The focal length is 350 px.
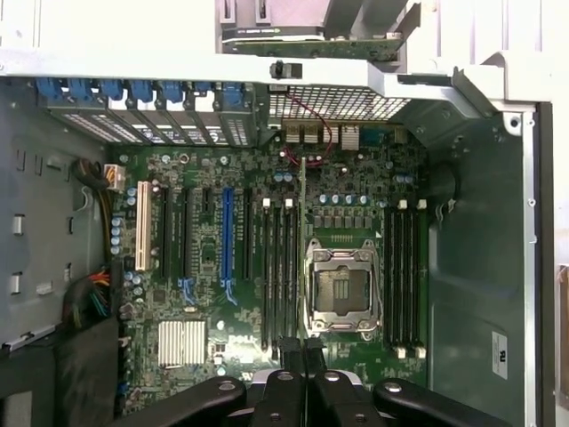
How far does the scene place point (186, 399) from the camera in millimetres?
92

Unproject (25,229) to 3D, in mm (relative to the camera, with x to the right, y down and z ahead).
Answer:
(-176, 8, 236)

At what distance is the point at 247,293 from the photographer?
352 millimetres

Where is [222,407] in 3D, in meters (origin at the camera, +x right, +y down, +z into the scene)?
(-0.016, 0.051, 0.094)

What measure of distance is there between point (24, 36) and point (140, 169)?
193mm

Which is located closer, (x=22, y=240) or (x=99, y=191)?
(x=22, y=240)

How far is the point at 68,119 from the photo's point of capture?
0.267 m

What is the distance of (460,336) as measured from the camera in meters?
0.306

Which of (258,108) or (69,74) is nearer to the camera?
(69,74)

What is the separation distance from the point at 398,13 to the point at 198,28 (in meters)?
0.216

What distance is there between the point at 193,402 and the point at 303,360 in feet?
0.164

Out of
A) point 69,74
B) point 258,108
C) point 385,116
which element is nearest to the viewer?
point 69,74

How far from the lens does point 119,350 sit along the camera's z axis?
341mm

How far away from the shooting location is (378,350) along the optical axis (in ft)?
1.171

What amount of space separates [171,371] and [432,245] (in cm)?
29.3

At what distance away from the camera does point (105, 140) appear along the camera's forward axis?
1.103ft

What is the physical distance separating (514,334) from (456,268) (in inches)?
3.43

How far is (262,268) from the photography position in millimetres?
350

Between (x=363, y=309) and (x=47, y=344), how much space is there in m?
0.270

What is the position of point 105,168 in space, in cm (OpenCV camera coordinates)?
(-16.7, -4.6, 32.6)

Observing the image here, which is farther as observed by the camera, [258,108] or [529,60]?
[258,108]

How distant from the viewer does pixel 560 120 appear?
217 mm

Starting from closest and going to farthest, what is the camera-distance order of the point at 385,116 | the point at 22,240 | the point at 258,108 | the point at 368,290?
1. the point at 22,240
2. the point at 258,108
3. the point at 385,116
4. the point at 368,290
